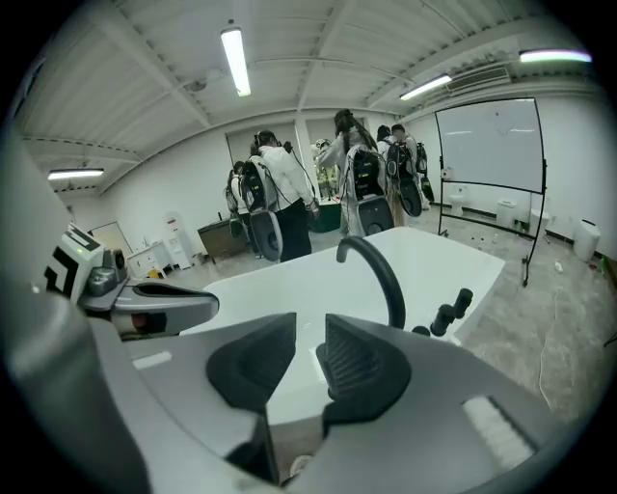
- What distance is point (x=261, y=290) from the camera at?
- 0.79 metres
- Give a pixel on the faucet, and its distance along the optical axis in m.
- (x=381, y=270), 0.18 metres
